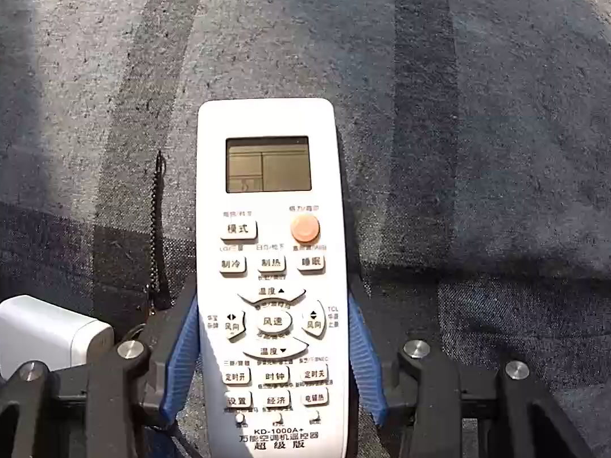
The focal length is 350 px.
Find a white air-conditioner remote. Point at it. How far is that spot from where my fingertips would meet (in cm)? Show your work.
Where the fingertips would meet: at (277, 289), depth ≈ 12.9 cm
White air-conditioner remote: at (269, 211), depth ≈ 10.9 cm
Ahead = object depth - fingertip depth = 10.9 - 12.9 = -2.0 cm
Right of the fingertips ≈ -0.2 cm
Down from the fingertips ≈ -3.1 cm
Distance = √(ahead² + right² + down²) = √((-2.0)² + (-0.2)² + (-3.1)²) = 3.7 cm
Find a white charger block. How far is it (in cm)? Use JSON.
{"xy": [52, 334], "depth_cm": 10.5}
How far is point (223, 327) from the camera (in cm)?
10.1
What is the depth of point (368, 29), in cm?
13.4
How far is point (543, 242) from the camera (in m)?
0.114
